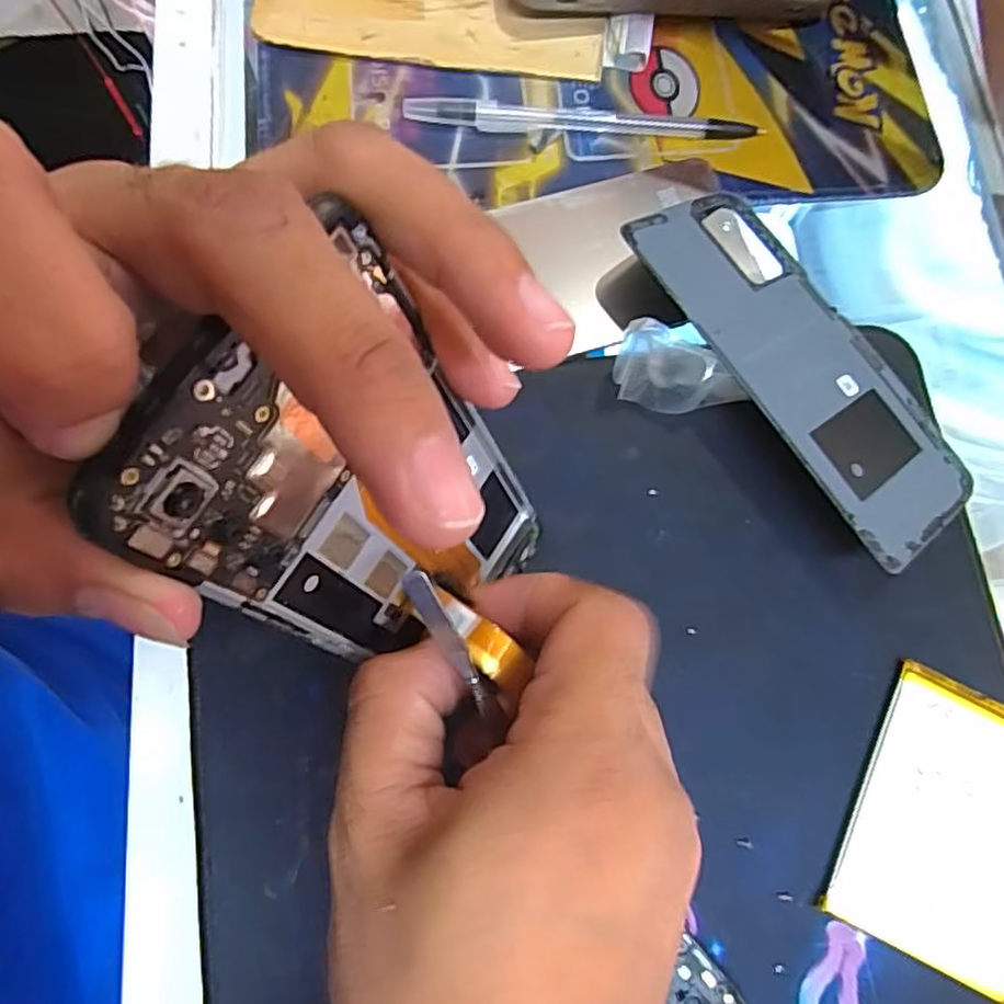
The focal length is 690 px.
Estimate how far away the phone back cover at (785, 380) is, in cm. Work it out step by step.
Edge pixels: (675, 205), (936, 535)
True size parallel to the image plane ~ 16.2 cm
Size in the image = sqrt((936 - 675)**2 + (535 - 205)**2) = 421 px
Depth = focal length * true size / size in the image = 690 * 16.2 / 421 = 26.6 cm
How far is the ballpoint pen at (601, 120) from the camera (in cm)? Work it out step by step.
Edge pixels: (402, 104), (759, 134)
True size parallel to the image plane ~ 15.5 cm
Size in the image = sqrt((759 - 402)**2 + (134 - 104)**2) = 358 px
Depth = focal length * true size / size in the image = 690 * 15.5 / 358 = 29.9 cm
